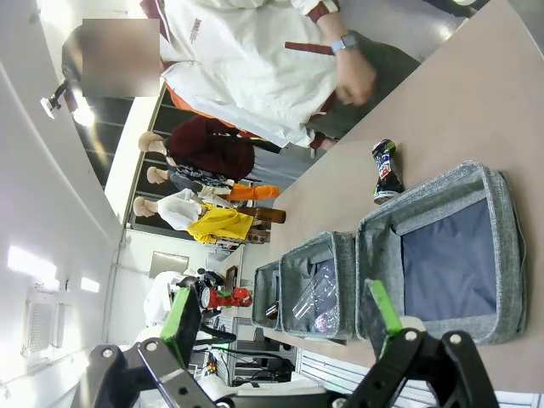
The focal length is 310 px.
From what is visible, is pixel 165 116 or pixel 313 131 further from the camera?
pixel 165 116

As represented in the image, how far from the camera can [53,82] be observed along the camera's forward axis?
2.05m

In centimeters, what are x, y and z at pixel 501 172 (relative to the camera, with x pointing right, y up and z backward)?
(31.9, 5.2, -34.2)

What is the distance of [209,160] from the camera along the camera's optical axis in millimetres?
2101

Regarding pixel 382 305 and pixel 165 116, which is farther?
pixel 165 116

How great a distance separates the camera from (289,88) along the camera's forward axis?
733 millimetres

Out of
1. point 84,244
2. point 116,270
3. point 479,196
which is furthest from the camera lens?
point 116,270

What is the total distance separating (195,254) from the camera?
5831 millimetres

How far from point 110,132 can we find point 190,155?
158.15 inches

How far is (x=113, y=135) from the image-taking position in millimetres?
5047

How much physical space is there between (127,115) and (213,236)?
12.550 ft

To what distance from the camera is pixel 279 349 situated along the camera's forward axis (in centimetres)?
235.0

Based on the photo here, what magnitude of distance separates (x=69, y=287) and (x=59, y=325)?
55.3cm

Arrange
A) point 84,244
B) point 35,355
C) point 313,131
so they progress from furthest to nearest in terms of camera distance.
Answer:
point 84,244 > point 35,355 > point 313,131

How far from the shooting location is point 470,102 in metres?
0.41

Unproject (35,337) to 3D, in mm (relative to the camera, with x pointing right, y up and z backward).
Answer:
(-2243, -1198, -2112)

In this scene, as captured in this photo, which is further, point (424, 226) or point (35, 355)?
point (35, 355)

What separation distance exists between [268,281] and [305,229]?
28.0 centimetres

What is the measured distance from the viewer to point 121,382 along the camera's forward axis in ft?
0.31

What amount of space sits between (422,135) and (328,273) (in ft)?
1.36

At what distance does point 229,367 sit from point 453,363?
239.9 cm

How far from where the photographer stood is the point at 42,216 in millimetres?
2325

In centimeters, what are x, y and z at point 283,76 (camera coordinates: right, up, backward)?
(2.7, 32.8, -70.9)
